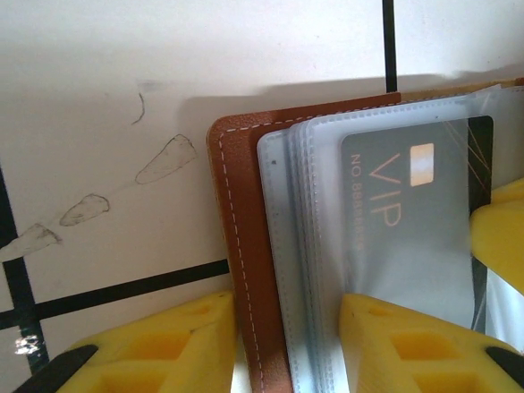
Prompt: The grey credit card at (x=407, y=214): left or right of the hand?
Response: right

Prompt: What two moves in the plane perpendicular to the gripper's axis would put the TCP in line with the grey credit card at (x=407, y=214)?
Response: right 31 mm, then up 22 mm

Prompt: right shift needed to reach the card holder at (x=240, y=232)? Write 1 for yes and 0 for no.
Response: 0

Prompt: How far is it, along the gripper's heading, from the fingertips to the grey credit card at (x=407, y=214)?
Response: 11 mm

